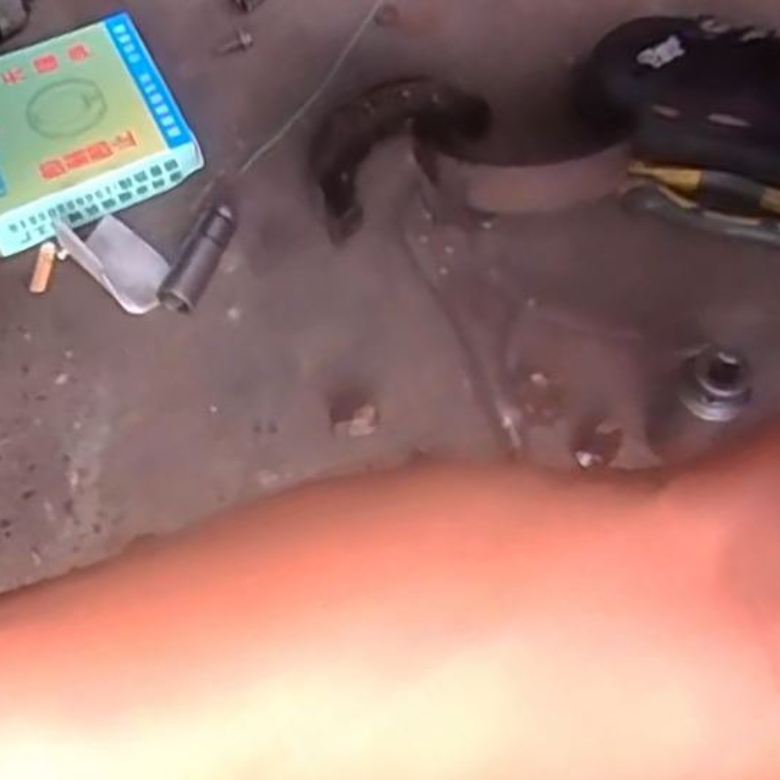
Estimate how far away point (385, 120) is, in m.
0.657
